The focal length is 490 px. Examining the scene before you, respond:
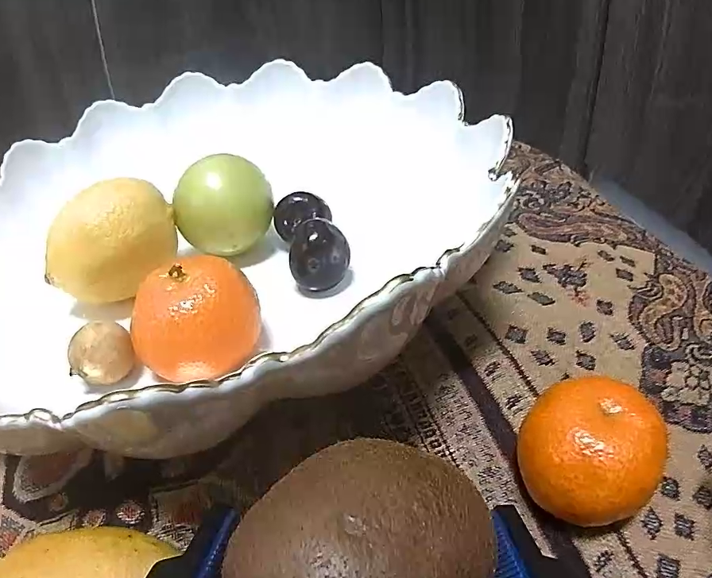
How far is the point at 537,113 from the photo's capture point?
19.02 inches

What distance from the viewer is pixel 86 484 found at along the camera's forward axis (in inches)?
5.59

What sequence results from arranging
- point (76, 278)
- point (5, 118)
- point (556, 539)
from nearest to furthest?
point (556, 539) < point (76, 278) < point (5, 118)

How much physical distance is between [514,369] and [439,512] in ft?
0.315

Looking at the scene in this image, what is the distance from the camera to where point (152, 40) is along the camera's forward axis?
1.848ft

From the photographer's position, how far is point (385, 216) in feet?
0.784

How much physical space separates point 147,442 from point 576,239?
0.229m

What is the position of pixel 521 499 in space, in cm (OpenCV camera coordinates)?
(5.1, 6.2, 13.3)

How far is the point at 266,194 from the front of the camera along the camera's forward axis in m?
0.215

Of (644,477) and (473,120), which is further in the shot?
(473,120)

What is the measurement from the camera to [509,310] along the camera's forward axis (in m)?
0.201

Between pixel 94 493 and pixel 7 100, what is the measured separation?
639 mm

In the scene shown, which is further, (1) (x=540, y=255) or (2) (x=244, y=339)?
(1) (x=540, y=255)

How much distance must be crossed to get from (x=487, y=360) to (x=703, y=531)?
0.335ft

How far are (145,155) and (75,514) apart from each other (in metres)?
0.231

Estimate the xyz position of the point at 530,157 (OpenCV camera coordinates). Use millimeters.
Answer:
(124, -100, 333)

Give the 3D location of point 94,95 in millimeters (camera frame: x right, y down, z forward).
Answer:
(-352, -285, 572)

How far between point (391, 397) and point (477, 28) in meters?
0.529

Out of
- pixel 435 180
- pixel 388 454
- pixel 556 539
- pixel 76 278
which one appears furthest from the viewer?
pixel 435 180

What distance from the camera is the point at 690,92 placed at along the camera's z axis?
0.300m

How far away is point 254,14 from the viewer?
0.597 metres

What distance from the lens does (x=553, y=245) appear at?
9.45 inches

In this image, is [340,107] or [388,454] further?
[340,107]
